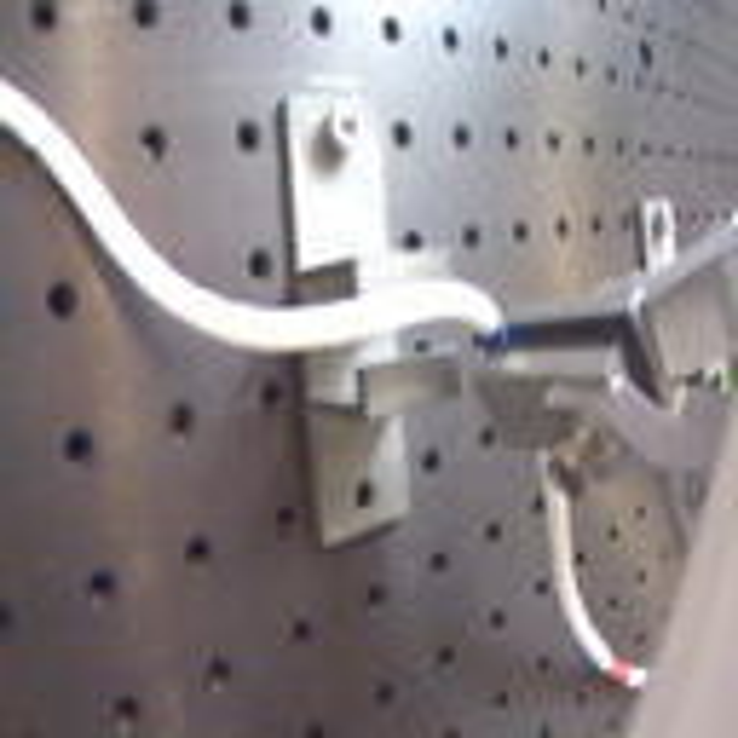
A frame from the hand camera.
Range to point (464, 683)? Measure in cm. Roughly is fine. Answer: 19 cm
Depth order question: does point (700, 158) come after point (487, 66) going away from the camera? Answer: yes
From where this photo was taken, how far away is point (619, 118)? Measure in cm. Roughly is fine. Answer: 24 cm
